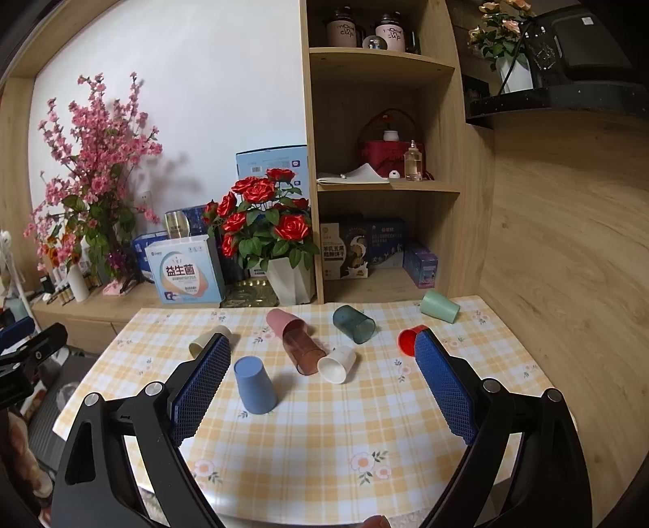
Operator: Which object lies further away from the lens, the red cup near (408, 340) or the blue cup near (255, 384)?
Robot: Given the red cup near (408, 340) and the blue cup near (255, 384), the farther one from the lens is the red cup.
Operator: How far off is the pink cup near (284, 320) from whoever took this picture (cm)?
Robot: In this image, the depth of the pink cup near (284, 320) is roughly 58cm.
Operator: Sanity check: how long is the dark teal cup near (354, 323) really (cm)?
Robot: Based on the photo, the length of the dark teal cup near (354, 323) is estimated at 11cm.
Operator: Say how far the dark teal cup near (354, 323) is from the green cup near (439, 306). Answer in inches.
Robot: The distance from the dark teal cup near (354, 323) to the green cup near (439, 306) is 10in.
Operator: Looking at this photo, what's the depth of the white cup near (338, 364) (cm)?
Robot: The white cup near (338, 364) is at a depth of 48cm.
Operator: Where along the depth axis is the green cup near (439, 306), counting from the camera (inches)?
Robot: In this image, the depth of the green cup near (439, 306) is roughly 25in.
